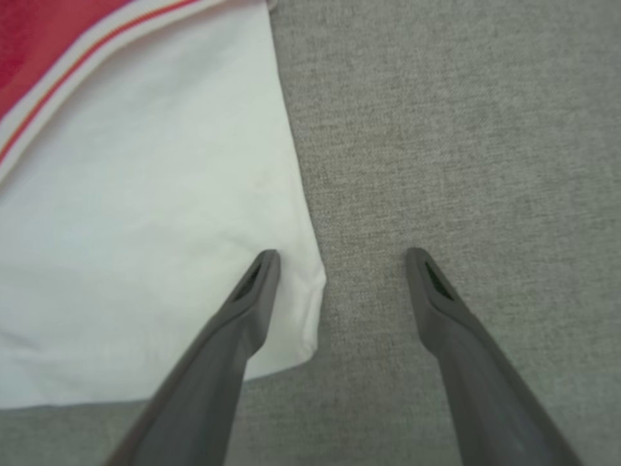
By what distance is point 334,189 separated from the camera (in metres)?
0.10

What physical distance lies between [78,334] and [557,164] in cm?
16.8

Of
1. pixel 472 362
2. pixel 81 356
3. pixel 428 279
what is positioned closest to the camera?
pixel 472 362

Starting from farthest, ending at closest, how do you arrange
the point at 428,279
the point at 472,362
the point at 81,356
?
the point at 81,356 > the point at 428,279 > the point at 472,362

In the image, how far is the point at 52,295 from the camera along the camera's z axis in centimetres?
11.3

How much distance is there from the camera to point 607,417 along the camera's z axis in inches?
3.55

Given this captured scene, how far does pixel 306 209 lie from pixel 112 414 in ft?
0.30

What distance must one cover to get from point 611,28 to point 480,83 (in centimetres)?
5.6

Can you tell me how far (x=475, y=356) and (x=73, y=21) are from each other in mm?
164

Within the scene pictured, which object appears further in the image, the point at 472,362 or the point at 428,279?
the point at 428,279

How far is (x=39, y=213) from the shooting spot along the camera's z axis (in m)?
0.11

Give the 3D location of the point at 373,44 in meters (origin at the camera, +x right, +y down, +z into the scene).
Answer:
(0.022, -0.065, 0.108)

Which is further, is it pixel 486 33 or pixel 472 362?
pixel 486 33

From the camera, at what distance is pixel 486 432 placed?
0.05 m

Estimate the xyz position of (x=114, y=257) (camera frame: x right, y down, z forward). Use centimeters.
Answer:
(-6.7, 0.9, 11.3)

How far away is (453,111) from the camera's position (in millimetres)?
101

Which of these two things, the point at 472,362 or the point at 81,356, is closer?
the point at 472,362

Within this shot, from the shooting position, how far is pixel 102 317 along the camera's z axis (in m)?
0.11

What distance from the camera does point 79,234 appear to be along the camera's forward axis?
4.45 inches

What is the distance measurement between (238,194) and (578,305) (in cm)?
11.3

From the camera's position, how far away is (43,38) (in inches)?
4.56

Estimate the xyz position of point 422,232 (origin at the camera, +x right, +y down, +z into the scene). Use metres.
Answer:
(0.035, 0.000, 0.099)

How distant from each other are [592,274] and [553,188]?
30 mm
